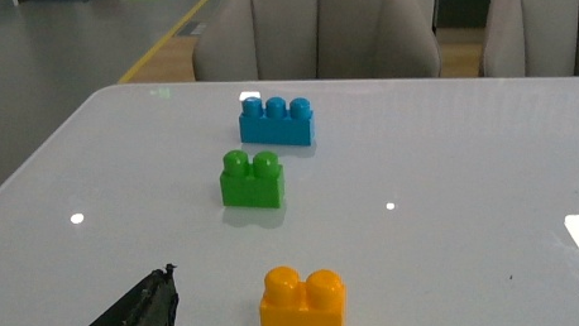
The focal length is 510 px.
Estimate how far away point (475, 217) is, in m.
0.540
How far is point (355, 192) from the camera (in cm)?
58.3
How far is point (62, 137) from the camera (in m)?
0.717
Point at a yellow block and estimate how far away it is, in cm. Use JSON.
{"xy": [304, 307], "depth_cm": 37.7}
